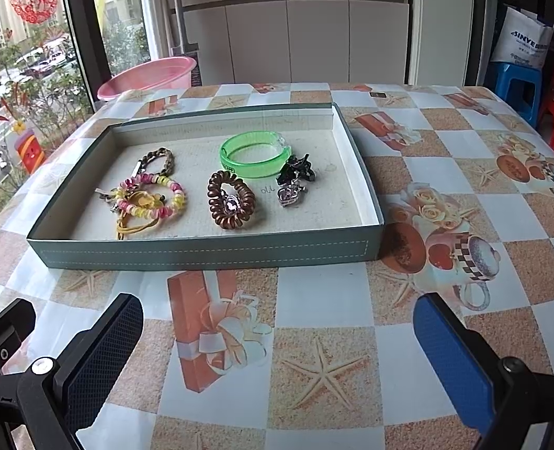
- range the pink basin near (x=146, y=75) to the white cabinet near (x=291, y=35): 69.2 cm
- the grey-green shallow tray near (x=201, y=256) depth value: 22.2 cm
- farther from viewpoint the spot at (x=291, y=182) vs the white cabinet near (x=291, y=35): the white cabinet near (x=291, y=35)
